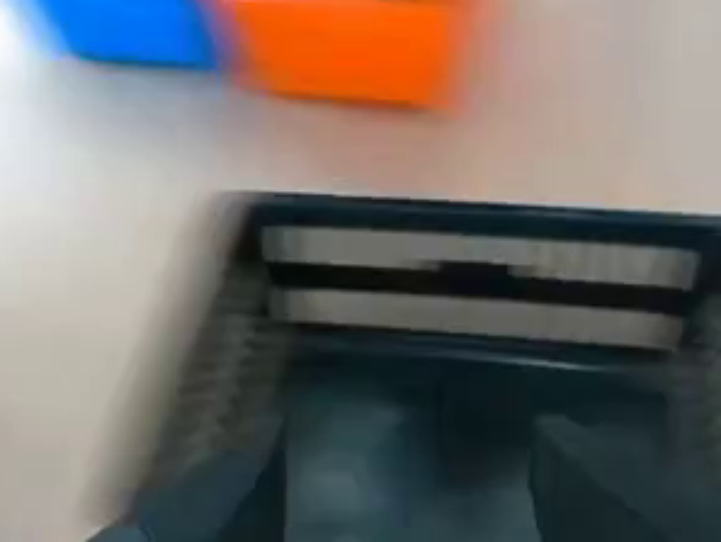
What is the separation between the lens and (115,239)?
316 millimetres

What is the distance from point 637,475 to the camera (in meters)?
0.084

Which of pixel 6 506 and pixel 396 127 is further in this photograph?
pixel 396 127

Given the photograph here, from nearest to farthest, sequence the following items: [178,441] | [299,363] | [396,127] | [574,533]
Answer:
1. [574,533]
2. [178,441]
3. [299,363]
4. [396,127]

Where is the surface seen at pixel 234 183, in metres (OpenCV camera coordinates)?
(-0.054, -0.037, 0.335)

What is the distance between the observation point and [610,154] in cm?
33.0

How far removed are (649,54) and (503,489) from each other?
0.247 metres

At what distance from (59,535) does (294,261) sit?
10.8cm

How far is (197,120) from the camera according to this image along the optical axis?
369mm

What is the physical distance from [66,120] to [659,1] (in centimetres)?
30.3

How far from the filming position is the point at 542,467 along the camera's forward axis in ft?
0.323

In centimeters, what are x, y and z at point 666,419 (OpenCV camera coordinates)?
(9.0, 4.4, 23.3)

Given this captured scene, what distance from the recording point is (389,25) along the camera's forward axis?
1.055 ft

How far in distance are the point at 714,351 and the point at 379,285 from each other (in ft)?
0.320

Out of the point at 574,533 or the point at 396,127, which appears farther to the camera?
the point at 396,127

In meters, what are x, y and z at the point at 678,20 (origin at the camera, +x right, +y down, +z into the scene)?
(0.157, -0.123, 0.399)

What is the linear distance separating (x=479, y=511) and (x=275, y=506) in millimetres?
141

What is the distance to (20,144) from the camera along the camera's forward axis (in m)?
0.367

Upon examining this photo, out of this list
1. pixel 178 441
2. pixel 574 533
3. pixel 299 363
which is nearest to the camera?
pixel 574 533

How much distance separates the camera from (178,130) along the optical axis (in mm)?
365

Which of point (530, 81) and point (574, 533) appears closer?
point (574, 533)

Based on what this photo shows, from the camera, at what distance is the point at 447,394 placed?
244mm

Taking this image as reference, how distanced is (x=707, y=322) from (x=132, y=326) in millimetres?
190
